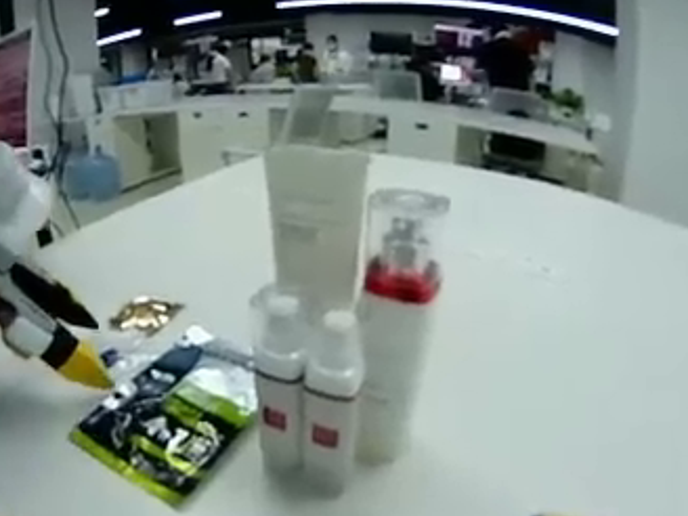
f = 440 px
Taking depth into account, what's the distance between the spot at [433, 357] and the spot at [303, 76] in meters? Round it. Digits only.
5.43
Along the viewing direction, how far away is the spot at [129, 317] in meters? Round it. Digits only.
0.41
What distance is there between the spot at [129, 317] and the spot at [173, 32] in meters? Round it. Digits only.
5.94
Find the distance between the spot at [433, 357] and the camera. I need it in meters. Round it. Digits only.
0.37
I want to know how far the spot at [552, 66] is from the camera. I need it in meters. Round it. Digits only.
4.99
